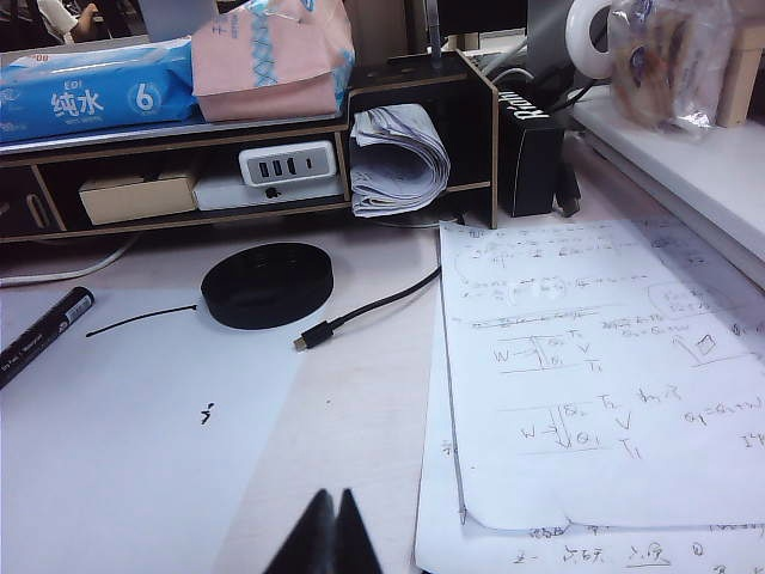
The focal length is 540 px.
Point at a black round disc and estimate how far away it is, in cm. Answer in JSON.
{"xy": [265, 284], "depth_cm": 43.1}
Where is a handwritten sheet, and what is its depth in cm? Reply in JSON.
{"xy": [586, 372], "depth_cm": 31.4}
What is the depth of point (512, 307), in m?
0.38
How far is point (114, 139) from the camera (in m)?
0.43
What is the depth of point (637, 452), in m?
0.26
